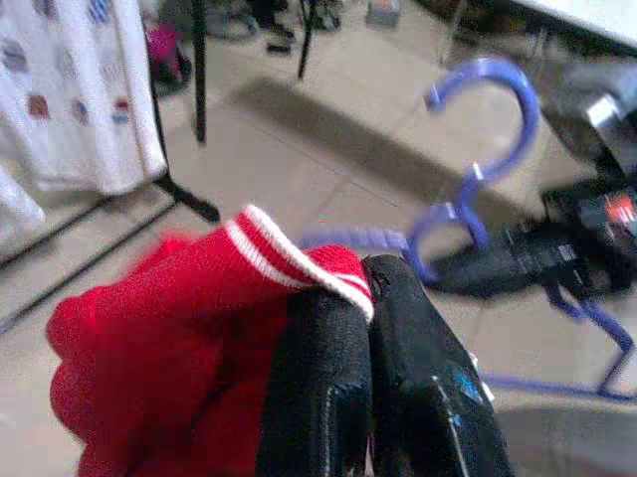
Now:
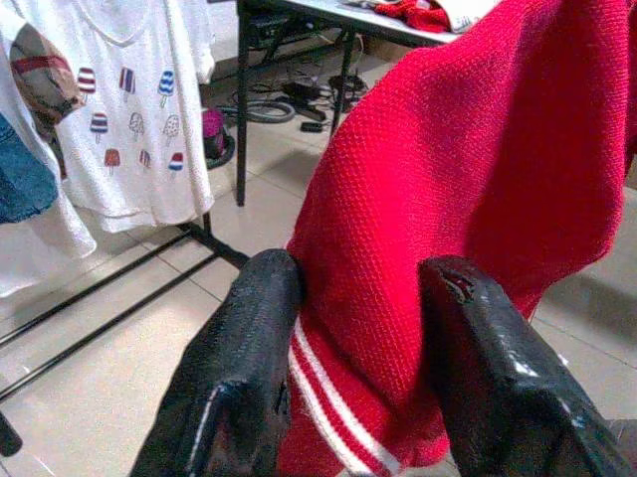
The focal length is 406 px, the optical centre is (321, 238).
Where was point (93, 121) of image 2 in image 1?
[6, 54]
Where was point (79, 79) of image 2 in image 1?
out of view
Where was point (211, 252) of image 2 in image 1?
[170, 199]
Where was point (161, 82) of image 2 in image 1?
[92, 6]
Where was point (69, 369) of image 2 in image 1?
[20, 335]
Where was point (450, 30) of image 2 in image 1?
out of view
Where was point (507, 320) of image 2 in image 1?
on the gripper
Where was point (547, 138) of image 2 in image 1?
out of view
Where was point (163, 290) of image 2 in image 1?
[120, 244]
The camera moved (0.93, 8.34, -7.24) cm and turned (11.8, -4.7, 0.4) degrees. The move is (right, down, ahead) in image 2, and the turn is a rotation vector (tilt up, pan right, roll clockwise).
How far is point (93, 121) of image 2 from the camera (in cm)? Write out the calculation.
In image 1: (6, 54)
Lens distortion: small
With the camera's turn undone = (6, 54) rotated by (-11.8, 4.7, -0.4) degrees = (73, 156)
Shift in y = 156 − 121 = 35 px
Pixels from centre = 156 − 238 = -82 px
Depth = (focal length × move down − pixels from centre × move ahead) ÷ shift = (406 × 8.34 − (-82) × (-7.24)) ÷ 35 = (3386.04 − 593.68) ÷ 35 = 2792.36 ÷ 35 = 79.8 cm
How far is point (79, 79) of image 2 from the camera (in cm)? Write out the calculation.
In image 1: out of view, so can't triangulate
Estimated depth ≈ 76.3 cm
